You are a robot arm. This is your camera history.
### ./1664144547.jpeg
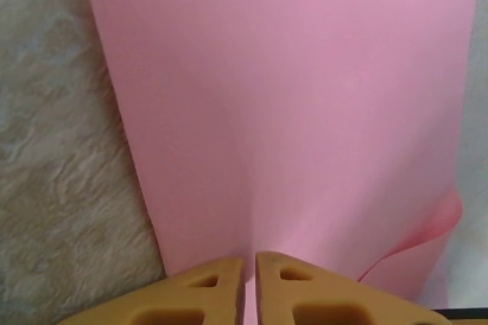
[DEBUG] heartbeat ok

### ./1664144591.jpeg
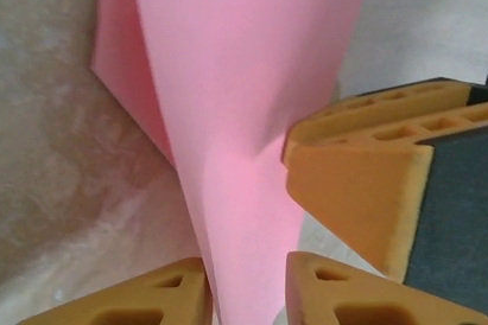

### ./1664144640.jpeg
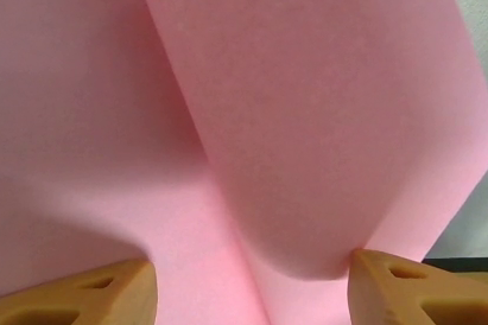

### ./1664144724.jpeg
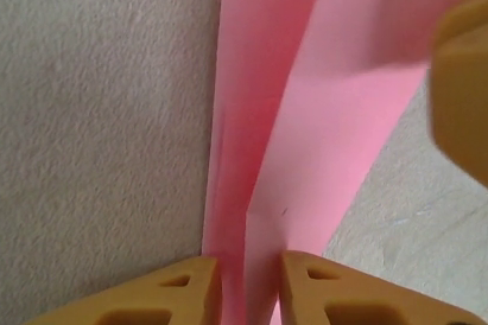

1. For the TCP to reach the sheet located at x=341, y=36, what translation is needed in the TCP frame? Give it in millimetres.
right 19, then up 44, then forward 20
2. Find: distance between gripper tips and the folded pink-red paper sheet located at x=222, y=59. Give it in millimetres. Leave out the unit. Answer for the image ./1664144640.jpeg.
45
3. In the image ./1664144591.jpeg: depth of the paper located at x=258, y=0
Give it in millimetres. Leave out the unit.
118
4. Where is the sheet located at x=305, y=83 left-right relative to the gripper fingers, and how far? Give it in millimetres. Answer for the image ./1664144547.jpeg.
right 11
